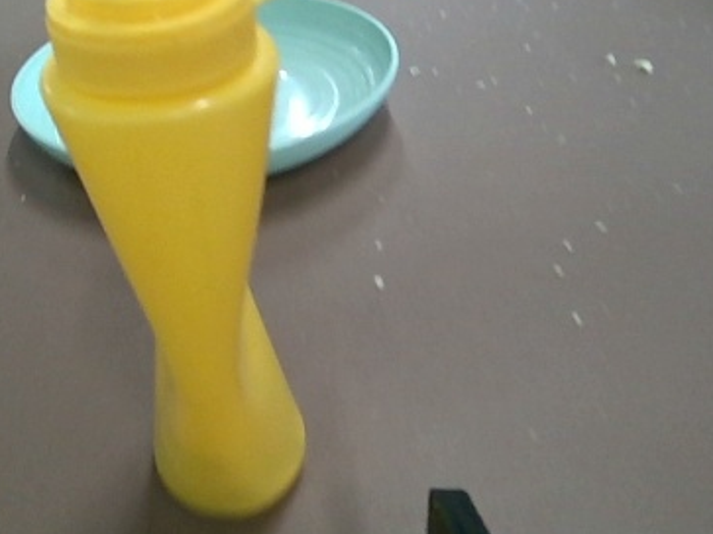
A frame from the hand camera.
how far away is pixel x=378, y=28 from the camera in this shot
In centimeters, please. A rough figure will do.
approximately 41 centimeters
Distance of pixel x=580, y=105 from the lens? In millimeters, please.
approximately 395 millimeters
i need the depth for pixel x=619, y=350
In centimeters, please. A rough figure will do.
approximately 27 centimeters
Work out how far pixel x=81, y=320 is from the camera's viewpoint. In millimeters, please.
approximately 276 millimeters
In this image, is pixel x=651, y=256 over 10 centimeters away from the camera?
yes
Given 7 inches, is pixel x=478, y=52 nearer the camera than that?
no
